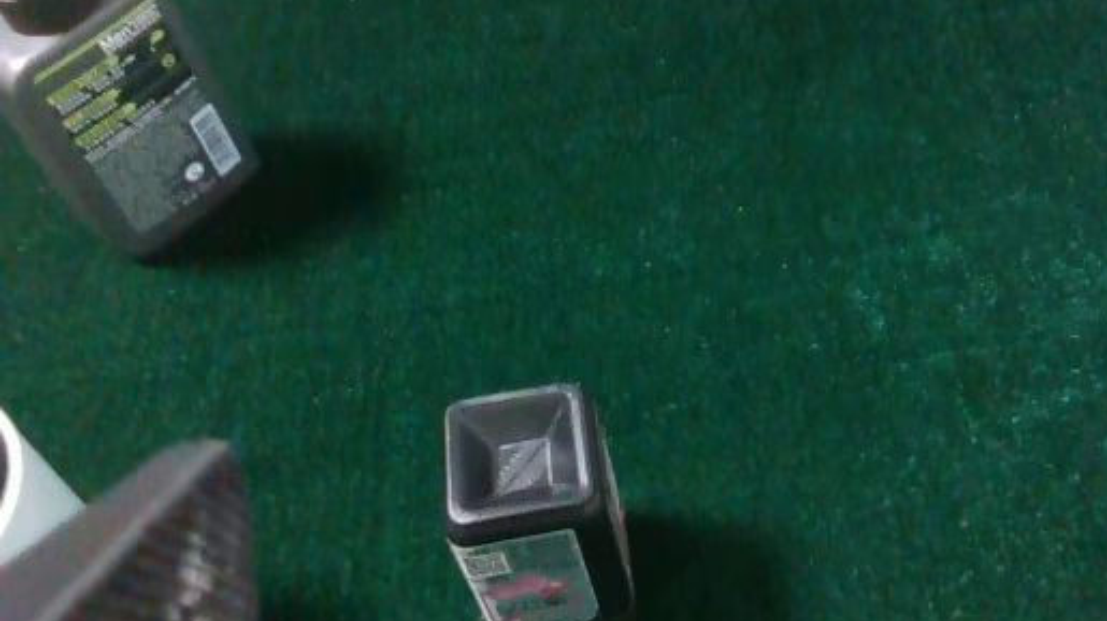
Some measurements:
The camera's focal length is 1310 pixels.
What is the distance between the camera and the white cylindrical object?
roughly 326 mm
